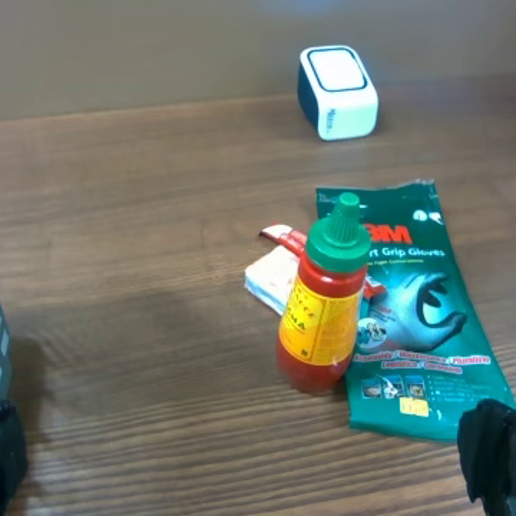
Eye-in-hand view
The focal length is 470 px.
Input: Tell me the x, y, z offset in cm from the gripper's fingertips to the green lid, along camera axes x right, y up, z backward.
Output: [5.6, 4.3, -19.2]
Input: Taking the point where the gripper's fingers meet when closed as the origin, give the x, y, z location of the packet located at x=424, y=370 in cm along the camera axes, x right, y up, z backward.
Output: [14.4, -5.7, -28.4]
Input: How far and in which direction is the sauce bottle from the gripper's fingertips? Give it as x, y, z in cm using camera axes x right, y up, z backward.
Output: [4.8, -2.2, -23.6]
